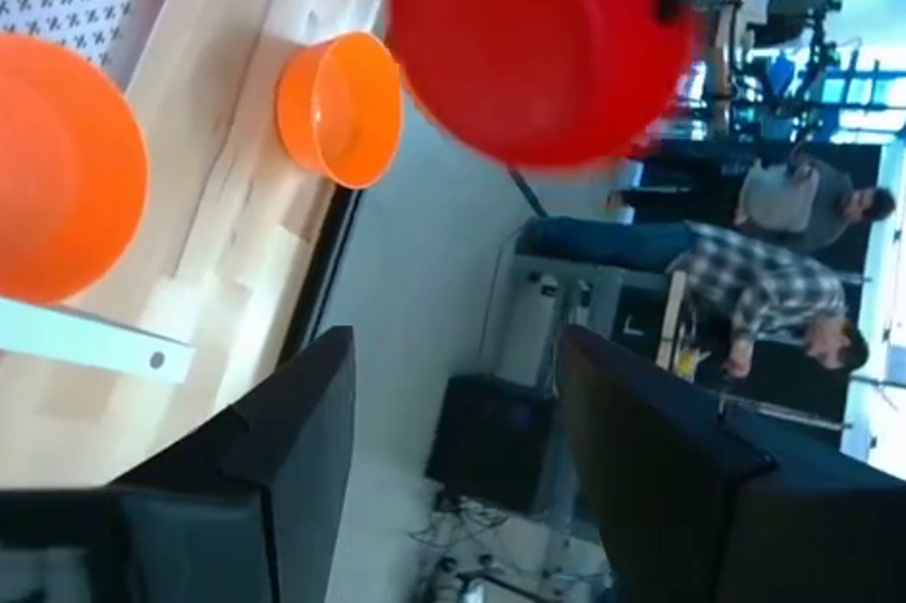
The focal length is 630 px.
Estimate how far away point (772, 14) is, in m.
3.38
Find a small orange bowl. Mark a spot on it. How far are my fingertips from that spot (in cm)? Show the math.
Where the fingertips would meet: pixel (472, 361), depth: about 10.9 cm
Small orange bowl: pixel (342, 106), depth: about 53.1 cm
Forward = object depth - fingertip depth = 53.1 - 10.9 = 42.2 cm
Right of the fingertips: about -6.9 cm
Down from the fingertips: about -14.3 cm
Total distance = sqrt(forward^2 + right^2 + down^2) = sqrt(42.2^2 + (-6.9)^2 + (-14.3)^2) = 45.1 cm
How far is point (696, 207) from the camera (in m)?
3.83
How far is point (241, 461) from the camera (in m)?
0.06
